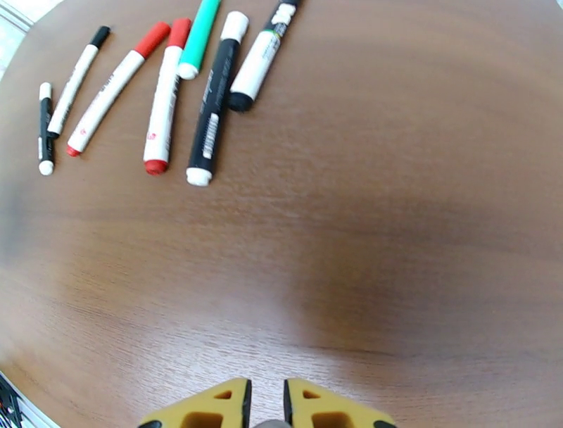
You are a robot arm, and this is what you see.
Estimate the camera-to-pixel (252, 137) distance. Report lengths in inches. 7.1 in
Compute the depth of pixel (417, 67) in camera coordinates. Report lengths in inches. 6.3 in
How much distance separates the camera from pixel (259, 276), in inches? 6.7 in
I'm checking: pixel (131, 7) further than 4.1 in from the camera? Yep
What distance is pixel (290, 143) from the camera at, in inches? 6.9 in
